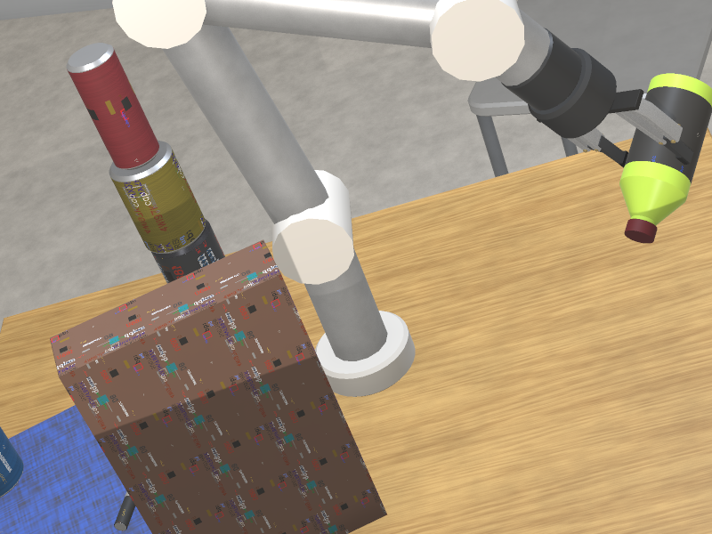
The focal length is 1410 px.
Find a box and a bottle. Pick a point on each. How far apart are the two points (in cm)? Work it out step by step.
Box: at (219, 407), depth ≈ 124.7 cm
Bottle: at (657, 165), depth ≈ 138.4 cm
Difference in the image plane ≈ 47.2 cm
Depth difference = 138.4 - 124.7 = 13.7 cm
Distance = √(difference in the image plane² + depth difference²) = √(47.2² + 13.7²) = 49.1 cm
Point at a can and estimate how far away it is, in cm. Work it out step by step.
Position in the image: (160, 202)
Edges: (130, 214), (188, 185)
Apparent size = √((188 - 130)² + (214 - 185)²) = 65 px
True size ≈ 7.1 cm
Distance = focal length × true size / apparent size = 1410 × 7.1 / 65 = 154.0 cm
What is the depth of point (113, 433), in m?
1.227
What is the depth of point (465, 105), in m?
3.601
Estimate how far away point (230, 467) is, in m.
1.286
